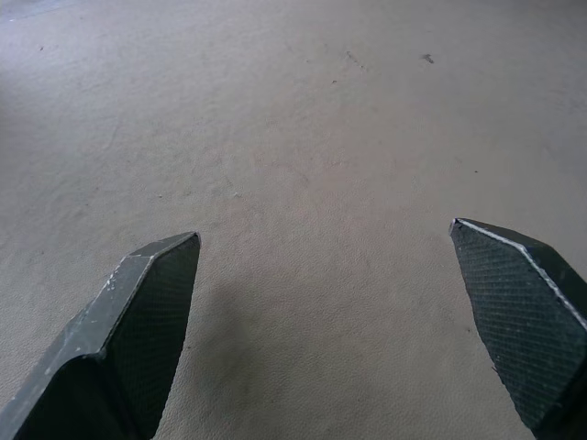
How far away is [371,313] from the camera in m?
0.107

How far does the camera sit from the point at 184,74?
172 millimetres

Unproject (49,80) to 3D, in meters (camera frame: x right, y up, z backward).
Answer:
(-0.112, 0.066, -0.164)

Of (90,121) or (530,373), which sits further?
(90,121)

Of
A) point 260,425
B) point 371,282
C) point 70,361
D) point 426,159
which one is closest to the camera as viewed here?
point 70,361

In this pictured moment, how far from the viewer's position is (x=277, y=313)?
0.106 metres

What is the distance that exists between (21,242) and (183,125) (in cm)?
7.4

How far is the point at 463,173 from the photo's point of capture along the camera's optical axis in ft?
0.470

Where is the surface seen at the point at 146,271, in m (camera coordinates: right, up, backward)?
(-0.028, -0.009, -0.069)

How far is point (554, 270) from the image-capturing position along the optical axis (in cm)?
6.6

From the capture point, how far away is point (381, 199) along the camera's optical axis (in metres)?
0.134

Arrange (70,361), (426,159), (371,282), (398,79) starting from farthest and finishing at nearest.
(398,79) → (426,159) → (371,282) → (70,361)

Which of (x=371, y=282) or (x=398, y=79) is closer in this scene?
(x=371, y=282)

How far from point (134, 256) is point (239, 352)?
4.1cm

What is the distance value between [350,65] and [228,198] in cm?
10.4

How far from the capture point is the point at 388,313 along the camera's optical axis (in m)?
0.107

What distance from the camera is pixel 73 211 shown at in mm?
124

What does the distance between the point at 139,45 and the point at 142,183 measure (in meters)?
0.094

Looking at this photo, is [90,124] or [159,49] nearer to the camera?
[90,124]

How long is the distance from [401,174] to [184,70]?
114 mm

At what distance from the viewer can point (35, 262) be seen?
111 mm

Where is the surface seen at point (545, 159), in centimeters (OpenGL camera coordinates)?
(10.5, 2.6, -14.9)

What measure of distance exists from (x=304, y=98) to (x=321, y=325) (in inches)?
4.26
